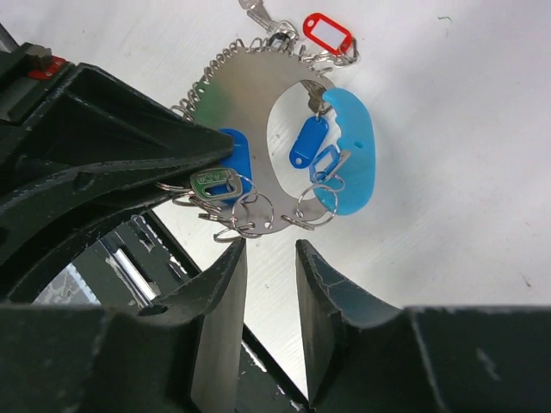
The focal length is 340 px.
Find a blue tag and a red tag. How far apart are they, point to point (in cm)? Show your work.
Blue tag: pixel (312, 133), depth ~ 29.1 cm
Red tag: pixel (322, 30), depth ~ 28.5 cm
Difference across the image ~ 8.8 cm
Depth difference = 29.1 - 28.5 = 0.6 cm
Straight-line distance = sqrt(difference across the image**2 + depth difference**2) = sqrt(8.8**2 + 0.6**2) = 8.8 cm
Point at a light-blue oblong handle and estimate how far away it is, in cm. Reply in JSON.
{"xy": [360, 133], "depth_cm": 21.5}
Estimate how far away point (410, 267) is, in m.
0.270
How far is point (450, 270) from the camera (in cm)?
26.0
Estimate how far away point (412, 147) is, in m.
0.266
